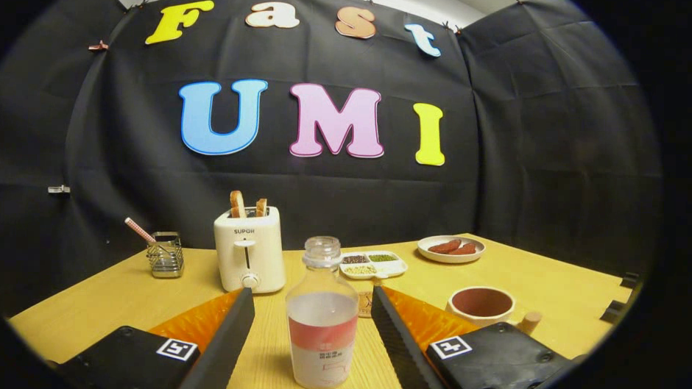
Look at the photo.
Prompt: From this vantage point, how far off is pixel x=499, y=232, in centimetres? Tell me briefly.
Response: 104cm.

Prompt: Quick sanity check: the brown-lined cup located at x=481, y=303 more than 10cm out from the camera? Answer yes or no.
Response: yes

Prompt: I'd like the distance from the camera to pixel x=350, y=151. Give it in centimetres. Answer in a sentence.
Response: I'd estimate 83cm.

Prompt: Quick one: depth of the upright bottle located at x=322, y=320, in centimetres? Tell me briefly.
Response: 15cm, roughly.

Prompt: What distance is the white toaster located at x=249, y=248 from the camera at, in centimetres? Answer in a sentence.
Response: That's 38cm.

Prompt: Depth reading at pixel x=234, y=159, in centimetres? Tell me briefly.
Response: Approximately 69cm.

